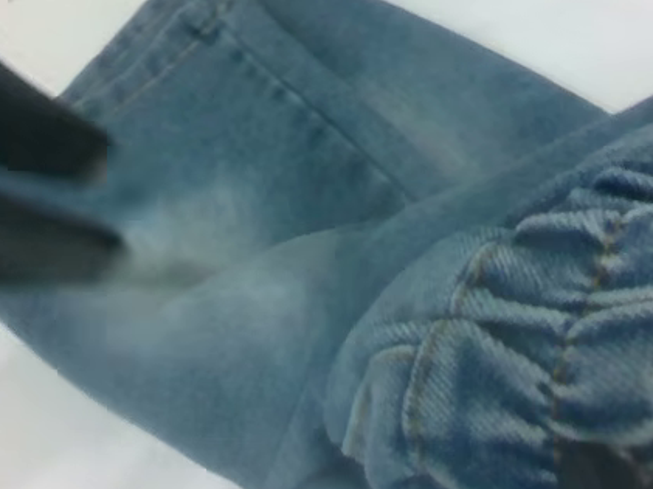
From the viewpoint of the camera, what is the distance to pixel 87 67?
477 mm

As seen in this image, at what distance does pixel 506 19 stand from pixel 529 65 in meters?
0.03

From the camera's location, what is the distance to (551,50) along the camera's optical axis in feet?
1.16

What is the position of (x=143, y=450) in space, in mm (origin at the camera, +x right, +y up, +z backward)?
(-72, -81, -367)

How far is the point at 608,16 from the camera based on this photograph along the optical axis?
0.35 meters

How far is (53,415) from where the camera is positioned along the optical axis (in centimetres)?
39.9

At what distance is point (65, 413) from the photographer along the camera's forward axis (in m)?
0.40

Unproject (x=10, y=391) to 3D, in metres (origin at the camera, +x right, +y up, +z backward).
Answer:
(-0.141, -0.066, -0.418)

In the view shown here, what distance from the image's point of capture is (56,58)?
50.5 cm

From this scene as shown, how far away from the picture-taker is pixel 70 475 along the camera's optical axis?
15.01 inches

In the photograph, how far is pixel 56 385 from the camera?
405 millimetres

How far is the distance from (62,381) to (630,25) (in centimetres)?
26.7
